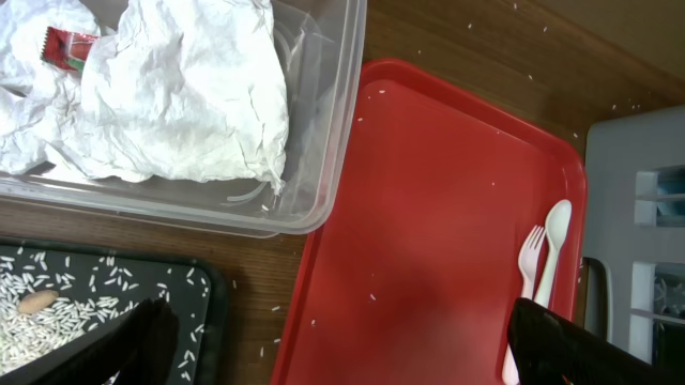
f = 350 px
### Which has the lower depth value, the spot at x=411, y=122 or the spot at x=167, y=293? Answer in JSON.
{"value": "spot at x=167, y=293"}

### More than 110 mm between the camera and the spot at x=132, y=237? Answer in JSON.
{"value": true}

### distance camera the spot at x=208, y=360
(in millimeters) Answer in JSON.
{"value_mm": 243}

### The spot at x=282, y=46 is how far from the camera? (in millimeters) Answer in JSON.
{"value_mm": 279}

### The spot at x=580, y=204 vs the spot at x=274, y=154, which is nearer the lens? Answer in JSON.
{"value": "spot at x=274, y=154"}

